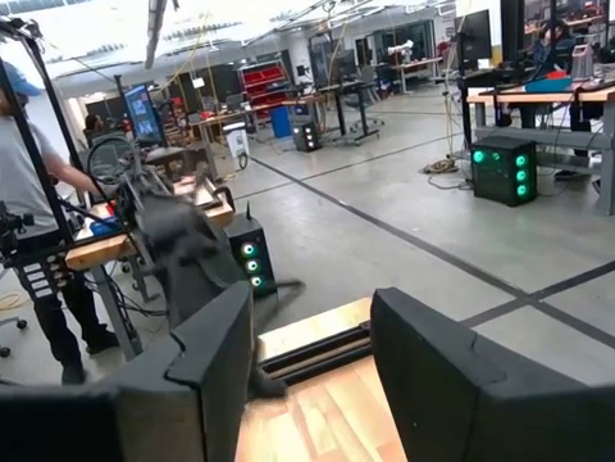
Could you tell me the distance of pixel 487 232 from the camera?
3.073m

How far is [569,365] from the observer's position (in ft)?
5.972

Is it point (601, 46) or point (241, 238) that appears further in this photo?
point (601, 46)

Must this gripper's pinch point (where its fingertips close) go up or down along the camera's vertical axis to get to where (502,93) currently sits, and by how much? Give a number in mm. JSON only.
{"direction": "up", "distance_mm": 1080}

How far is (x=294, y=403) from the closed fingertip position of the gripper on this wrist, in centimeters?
68.3

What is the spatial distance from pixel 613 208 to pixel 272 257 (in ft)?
8.045

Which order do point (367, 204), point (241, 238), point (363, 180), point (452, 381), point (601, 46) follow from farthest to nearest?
1. point (363, 180)
2. point (367, 204)
3. point (601, 46)
4. point (241, 238)
5. point (452, 381)

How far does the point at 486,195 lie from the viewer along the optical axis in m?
3.616

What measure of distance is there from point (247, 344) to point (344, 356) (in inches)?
29.26

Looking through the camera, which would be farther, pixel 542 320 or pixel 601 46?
pixel 601 46

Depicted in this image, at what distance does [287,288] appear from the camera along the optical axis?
9.375ft

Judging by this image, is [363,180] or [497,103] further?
[363,180]

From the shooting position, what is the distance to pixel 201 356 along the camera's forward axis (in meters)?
0.066

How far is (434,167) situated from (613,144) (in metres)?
1.921

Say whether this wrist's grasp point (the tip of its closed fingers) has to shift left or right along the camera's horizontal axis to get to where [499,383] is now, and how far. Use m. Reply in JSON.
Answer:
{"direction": "right", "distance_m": 0.024}

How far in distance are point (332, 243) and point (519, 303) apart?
1.490 m

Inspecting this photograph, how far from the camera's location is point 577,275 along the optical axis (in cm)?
240.0

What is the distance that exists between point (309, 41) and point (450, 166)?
8.846ft

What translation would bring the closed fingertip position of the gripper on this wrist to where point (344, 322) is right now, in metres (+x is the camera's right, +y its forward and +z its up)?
(0.075, 0.805, -0.181)

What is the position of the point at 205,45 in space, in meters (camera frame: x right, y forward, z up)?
(-1.359, 5.404, 2.459)

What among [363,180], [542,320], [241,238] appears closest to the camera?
[542,320]

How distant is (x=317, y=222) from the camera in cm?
389.3

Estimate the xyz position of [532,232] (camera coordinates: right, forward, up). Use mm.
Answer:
(1527, 2953, -12)

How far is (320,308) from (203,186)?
1021 mm

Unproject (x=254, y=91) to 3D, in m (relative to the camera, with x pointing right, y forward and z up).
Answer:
(-0.775, 5.926, 2.000)

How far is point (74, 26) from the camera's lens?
4.689 m

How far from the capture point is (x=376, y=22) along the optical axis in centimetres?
581.5
